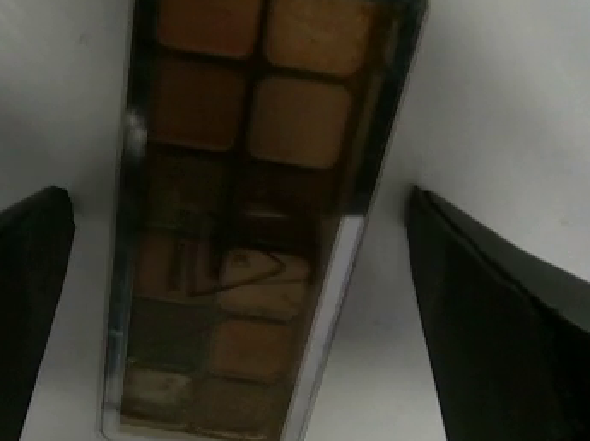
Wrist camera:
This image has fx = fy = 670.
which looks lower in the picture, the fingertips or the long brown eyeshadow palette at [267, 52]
the fingertips
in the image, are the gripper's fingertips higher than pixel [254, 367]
yes
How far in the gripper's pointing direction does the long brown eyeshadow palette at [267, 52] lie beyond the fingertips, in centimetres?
1.1 cm
